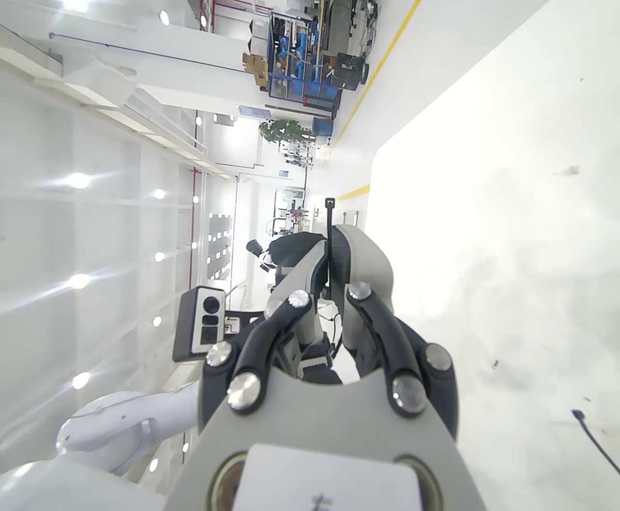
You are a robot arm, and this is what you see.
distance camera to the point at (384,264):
0.10 m
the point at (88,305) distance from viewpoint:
3.87 m
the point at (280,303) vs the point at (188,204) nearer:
the point at (280,303)
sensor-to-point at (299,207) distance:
6.69 m
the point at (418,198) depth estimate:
0.41 m
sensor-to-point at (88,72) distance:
3.30 m
